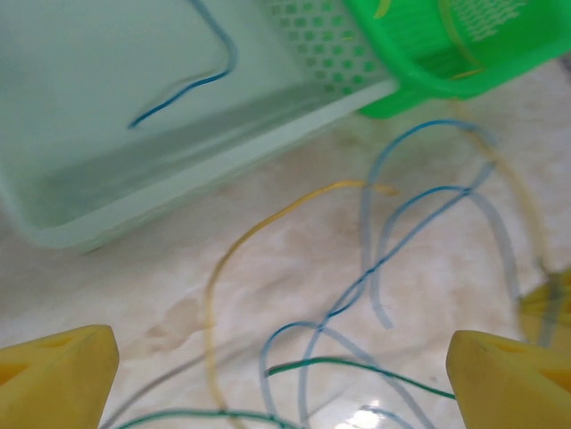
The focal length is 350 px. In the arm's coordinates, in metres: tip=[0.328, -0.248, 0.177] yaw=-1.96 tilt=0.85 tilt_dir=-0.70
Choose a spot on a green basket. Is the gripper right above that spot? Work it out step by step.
Green basket: pixel (504, 37)
Going straight down, the gripper lands at: (203, 342)
Offset right in the picture ≈ 0.294 m
Offset up in the picture ≈ 0.313 m
Picture right, in the arm's axes = (cos(yaw), sin(yaw)) = (cos(-1.96), sin(-1.96)) = (-0.379, -0.925)
Picture up, in the arm's axes = (-sin(yaw), cos(yaw)) = (0.925, -0.379)
Move = offset right * picture right + offset up * picture up = 0.294 * (-0.379, -0.925) + 0.313 * (0.925, -0.379) = (0.178, -0.391) m
Target = tip + move = (0.328, -0.248) + (0.178, -0.391) = (0.506, -0.639) m
Length of the move = sqrt(0.178^2 + (-0.391)^2) = 0.430 m
Lined up (within 0.02 m)? 0.430 >= 0.02, so no
